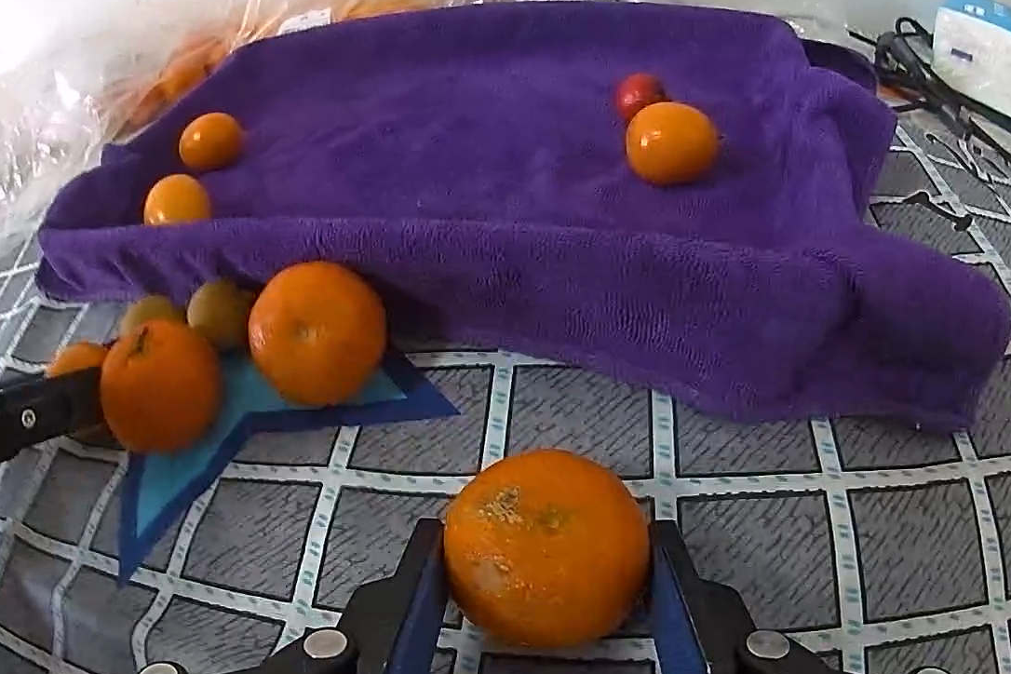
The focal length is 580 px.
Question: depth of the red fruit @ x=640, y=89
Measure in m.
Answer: 0.208 meters

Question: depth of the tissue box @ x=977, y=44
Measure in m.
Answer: 0.227 meters

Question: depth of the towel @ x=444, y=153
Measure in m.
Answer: 0.223 meters

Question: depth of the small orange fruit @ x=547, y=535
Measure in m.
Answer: 0.099 meters

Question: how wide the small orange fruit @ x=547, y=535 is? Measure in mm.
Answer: 38 millimeters

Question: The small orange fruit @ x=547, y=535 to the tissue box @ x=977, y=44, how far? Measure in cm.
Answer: 37.7 centimeters

